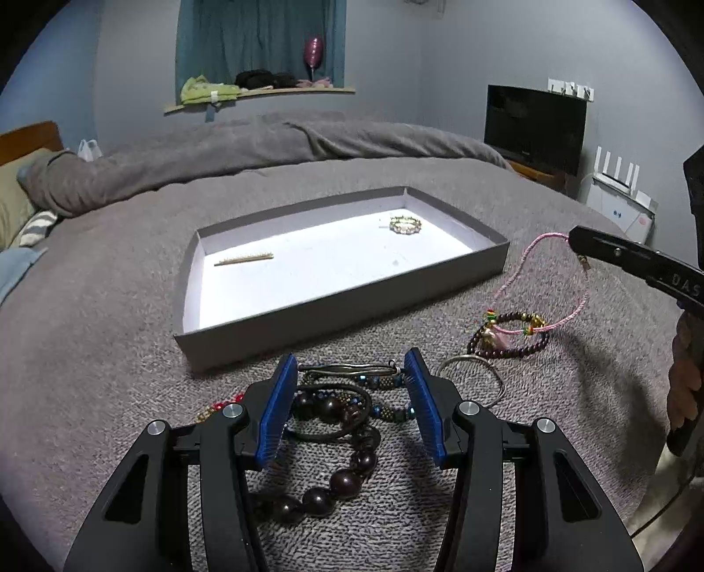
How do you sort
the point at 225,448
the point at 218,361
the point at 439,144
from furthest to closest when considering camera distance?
the point at 439,144
the point at 218,361
the point at 225,448

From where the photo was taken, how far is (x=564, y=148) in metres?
0.958

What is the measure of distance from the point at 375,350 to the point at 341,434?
0.066 metres

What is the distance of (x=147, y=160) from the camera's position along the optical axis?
0.574 meters

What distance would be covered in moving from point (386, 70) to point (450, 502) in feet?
9.130

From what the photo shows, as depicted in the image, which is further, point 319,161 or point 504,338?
point 319,161

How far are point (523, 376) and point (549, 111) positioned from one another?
64.10 inches

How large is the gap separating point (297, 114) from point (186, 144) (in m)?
0.649

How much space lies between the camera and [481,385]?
5.77 inches

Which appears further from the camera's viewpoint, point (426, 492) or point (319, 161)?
point (319, 161)

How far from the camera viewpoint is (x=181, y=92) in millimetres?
1367

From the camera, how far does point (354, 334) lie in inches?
7.45

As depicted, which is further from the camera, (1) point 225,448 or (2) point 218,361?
(2) point 218,361

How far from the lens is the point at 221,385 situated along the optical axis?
154 millimetres

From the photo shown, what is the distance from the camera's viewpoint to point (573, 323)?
18.2 centimetres

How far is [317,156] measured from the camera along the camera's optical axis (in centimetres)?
69.6

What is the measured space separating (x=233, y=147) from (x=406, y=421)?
2.552 ft

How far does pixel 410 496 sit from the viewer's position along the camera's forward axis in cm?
9.7

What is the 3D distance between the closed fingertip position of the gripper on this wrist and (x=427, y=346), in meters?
0.069

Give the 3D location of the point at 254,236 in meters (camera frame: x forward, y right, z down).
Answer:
(0.312, -0.119, -0.067)

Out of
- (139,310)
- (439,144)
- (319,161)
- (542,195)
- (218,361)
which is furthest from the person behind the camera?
(439,144)

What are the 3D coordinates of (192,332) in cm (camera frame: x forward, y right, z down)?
(14.2, -9.6, 2.5)

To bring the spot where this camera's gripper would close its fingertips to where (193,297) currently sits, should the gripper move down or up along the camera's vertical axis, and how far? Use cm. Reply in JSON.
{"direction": "up", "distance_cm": 3.0}

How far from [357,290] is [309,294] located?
0.225 feet

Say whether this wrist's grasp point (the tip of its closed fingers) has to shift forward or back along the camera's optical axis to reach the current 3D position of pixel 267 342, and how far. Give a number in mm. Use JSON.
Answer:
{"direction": "forward", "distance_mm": 38}

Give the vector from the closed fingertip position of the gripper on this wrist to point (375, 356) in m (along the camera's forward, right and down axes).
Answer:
(0.043, 0.016, 0.007)

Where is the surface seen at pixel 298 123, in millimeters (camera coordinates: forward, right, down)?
(704, -163, -510)
